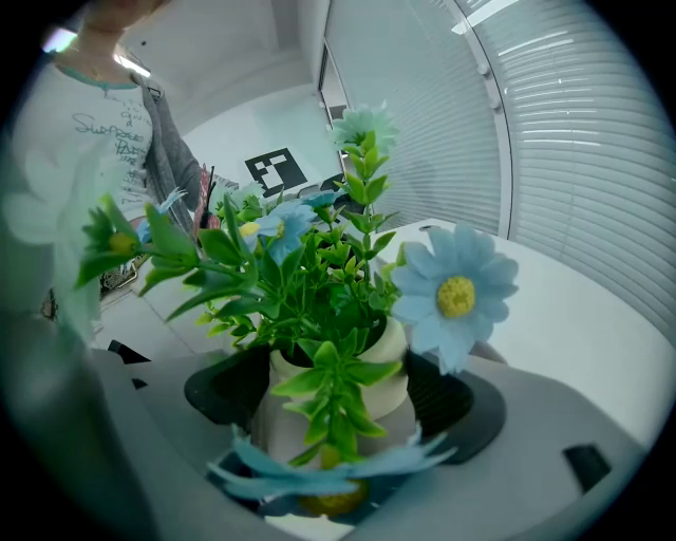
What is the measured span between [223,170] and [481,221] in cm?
266.5

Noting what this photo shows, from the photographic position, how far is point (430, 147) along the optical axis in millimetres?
490

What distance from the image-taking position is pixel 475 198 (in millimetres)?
401

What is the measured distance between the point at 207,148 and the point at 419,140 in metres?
2.565

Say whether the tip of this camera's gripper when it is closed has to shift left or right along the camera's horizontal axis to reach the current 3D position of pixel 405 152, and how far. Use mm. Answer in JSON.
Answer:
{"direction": "right", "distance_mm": 333}

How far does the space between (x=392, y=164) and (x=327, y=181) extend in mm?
411

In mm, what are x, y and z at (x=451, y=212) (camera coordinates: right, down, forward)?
(445, -223, 535)

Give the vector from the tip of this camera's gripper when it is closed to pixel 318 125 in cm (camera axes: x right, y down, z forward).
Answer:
(-25.5, -194.9, 156.8)

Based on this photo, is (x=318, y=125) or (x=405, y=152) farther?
(x=318, y=125)

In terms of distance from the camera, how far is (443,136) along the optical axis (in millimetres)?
410

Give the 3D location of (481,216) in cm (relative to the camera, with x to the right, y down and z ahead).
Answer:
(46.6, -17.5, 40.6)

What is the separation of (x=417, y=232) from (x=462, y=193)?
259 millimetres

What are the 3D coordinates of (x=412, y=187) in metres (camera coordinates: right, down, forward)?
(0.375, -0.416, 0.718)

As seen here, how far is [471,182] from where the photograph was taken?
39.3 cm

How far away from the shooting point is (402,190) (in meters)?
0.809

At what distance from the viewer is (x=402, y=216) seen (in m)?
0.904

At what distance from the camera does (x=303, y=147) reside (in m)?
1.782

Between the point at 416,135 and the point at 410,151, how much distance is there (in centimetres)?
9.0

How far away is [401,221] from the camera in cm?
93.5

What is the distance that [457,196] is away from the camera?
473 mm

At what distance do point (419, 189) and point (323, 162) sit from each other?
1714 millimetres
